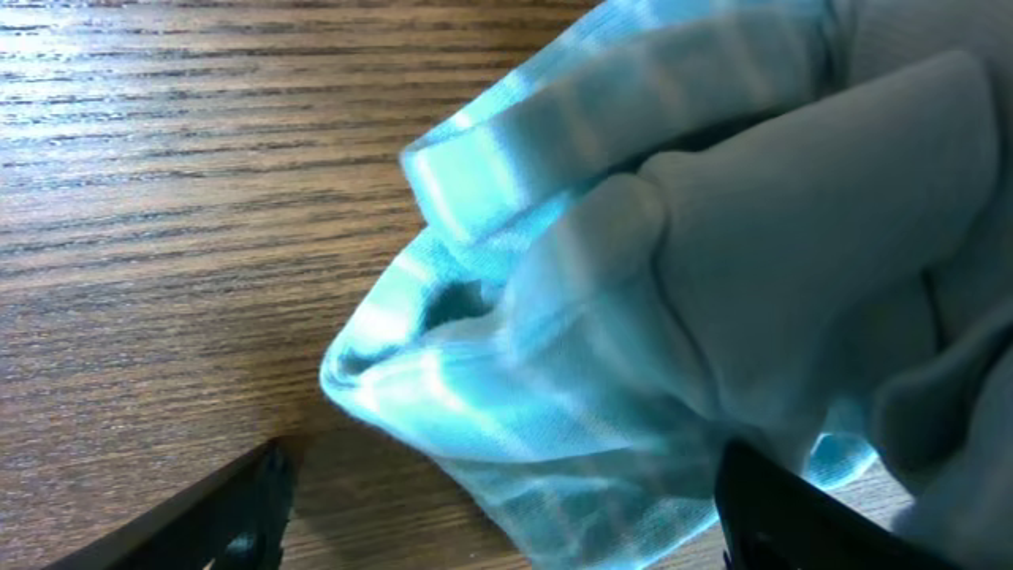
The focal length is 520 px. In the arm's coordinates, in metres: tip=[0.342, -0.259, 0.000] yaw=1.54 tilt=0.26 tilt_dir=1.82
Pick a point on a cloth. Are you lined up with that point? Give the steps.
Cloth: pixel (705, 268)
Going straight down, the gripper lands at: (502, 468)
Offset right in the image ≈ 0.027 m
Offset up in the image ≈ 0.042 m
Image right, in the arm's axes = (cos(yaw), sin(yaw)) = (cos(1.54), sin(1.54)) = (0.031, 1.000)
Image up, in the arm's axes = (-sin(yaw), cos(yaw)) = (-1.000, 0.031)
Move = offset right · image right + offset up · image up = 0.027 · (0.031, 1.000) + 0.042 · (-1.000, 0.031) = (-0.041, 0.028) m
New position = tip + move = (0.342, -0.259) + (-0.041, 0.028) = (0.301, -0.231) m
Distance to move = √((-0.041)² + 0.028²) = 0.050 m
Lined up (within 0.02 m)? 0.050 ≥ 0.02, so no
